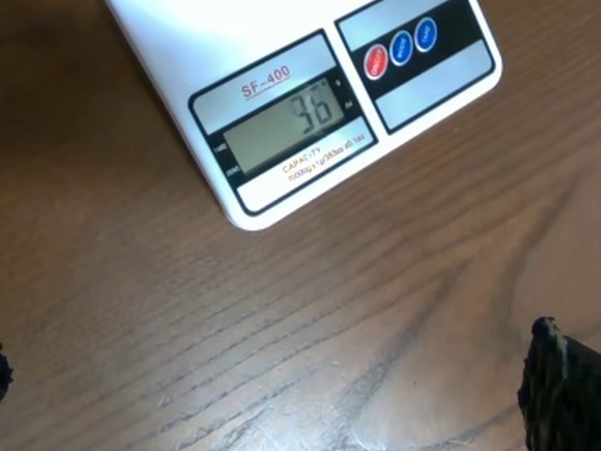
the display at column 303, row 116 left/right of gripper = right
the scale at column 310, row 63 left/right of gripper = right
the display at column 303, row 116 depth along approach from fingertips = 5.8 in
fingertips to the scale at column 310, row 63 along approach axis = 6.2 in
